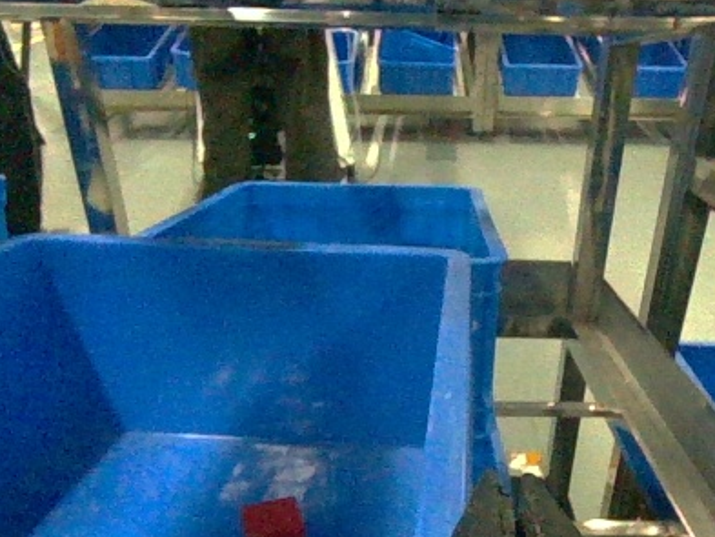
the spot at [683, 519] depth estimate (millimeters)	514
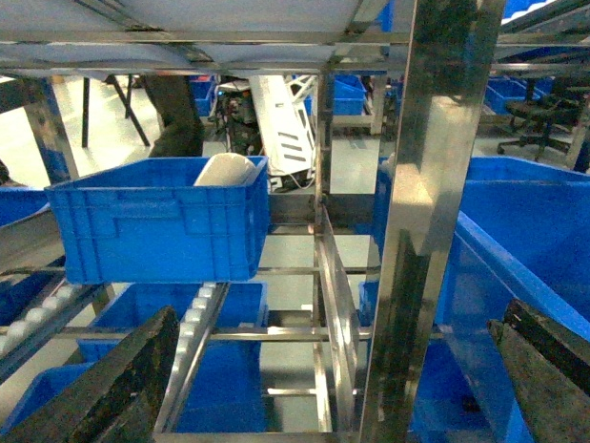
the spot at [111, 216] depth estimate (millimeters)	604
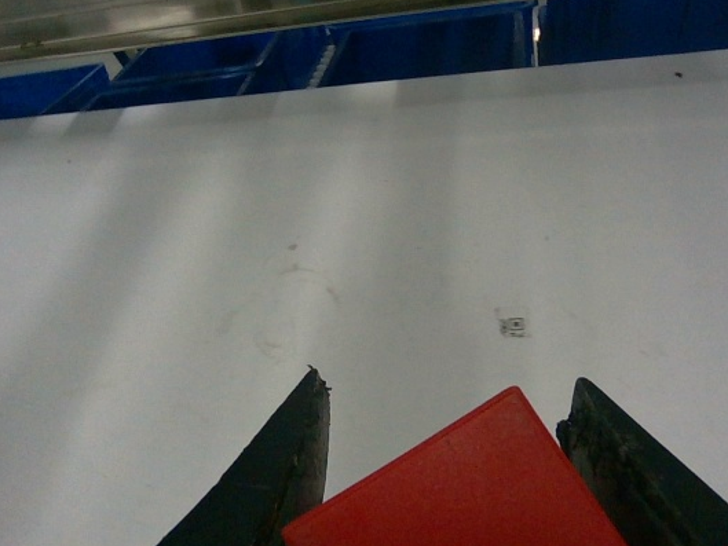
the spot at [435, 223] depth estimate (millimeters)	367
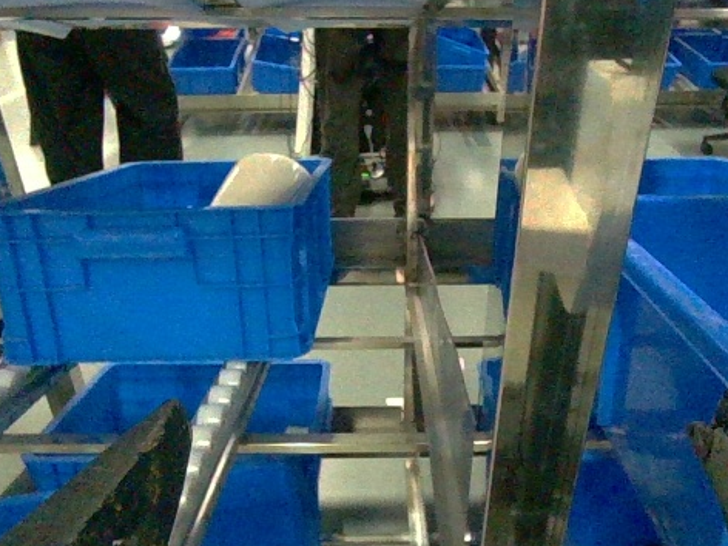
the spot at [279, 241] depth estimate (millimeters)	609
